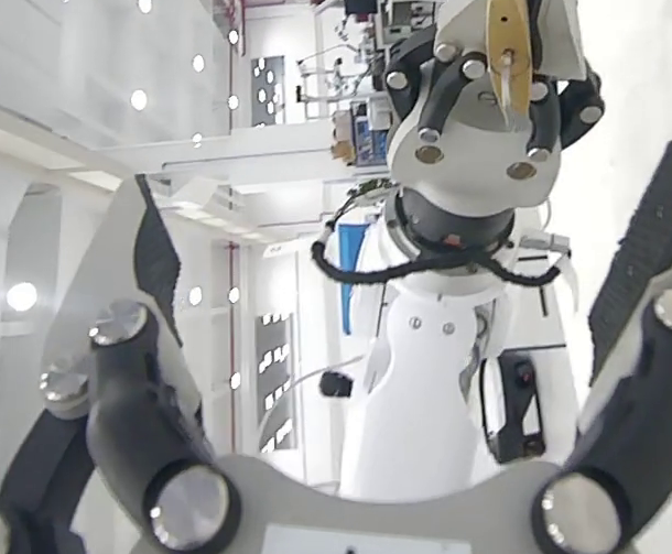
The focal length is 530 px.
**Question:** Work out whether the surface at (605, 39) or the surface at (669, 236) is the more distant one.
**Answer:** Probably the surface at (605, 39).

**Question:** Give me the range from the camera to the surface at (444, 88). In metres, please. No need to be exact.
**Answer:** Estimated at 0.18 meters.

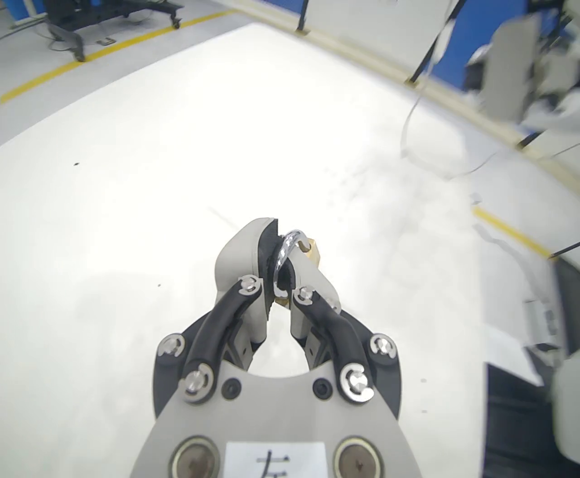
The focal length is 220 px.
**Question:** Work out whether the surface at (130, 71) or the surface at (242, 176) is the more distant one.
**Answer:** Probably the surface at (130, 71).

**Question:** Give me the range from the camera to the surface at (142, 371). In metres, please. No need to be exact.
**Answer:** Estimated at 0.15 meters.

